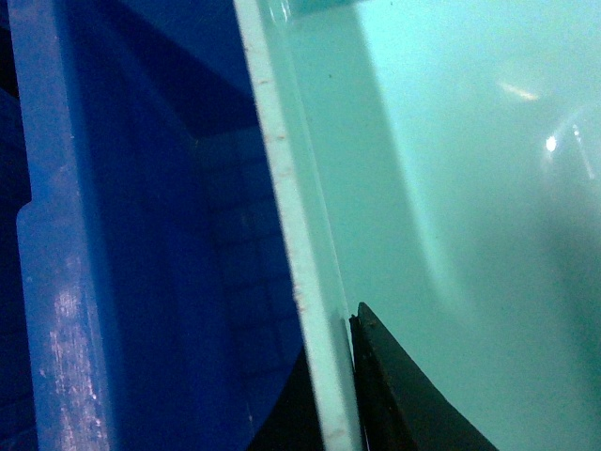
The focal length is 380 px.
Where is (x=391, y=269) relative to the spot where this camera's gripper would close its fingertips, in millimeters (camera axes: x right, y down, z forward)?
(24, -8, 54)

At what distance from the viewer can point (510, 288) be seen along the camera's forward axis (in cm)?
15.3

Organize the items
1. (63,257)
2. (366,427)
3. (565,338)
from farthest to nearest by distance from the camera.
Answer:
(565,338) → (63,257) → (366,427)

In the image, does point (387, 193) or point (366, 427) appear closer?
point (366, 427)

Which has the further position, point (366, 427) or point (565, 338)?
point (565, 338)

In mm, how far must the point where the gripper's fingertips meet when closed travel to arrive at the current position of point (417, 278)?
64

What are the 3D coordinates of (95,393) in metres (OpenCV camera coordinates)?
(-0.061, 0.045, 0.106)

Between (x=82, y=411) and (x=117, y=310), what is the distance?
0.029 m

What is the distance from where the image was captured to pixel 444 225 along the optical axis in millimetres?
156

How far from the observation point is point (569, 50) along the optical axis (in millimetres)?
160

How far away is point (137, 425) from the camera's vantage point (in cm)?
11.5

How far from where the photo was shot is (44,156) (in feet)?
0.397

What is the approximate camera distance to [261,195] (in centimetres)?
27.9

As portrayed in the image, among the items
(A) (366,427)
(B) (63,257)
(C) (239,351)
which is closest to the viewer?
(A) (366,427)

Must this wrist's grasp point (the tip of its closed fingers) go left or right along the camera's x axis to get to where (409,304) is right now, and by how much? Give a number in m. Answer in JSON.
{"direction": "right", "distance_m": 0.032}

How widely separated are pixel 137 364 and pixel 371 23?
0.161 metres

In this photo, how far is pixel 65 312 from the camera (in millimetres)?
112

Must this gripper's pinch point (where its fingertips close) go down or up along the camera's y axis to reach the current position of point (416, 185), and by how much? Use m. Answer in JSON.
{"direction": "up", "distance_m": 0.043}

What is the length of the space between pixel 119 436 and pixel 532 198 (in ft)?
0.564

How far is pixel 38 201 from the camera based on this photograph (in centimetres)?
11.8

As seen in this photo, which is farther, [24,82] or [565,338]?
[565,338]

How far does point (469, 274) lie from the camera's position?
6.06 inches

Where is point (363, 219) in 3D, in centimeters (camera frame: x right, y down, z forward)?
(2.2, -0.6, 15.6)

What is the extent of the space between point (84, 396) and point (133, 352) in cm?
1.8

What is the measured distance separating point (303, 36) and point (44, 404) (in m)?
0.162

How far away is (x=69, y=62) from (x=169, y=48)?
2.80 inches

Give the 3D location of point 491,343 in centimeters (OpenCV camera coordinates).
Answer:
(7.2, 4.4, 15.0)
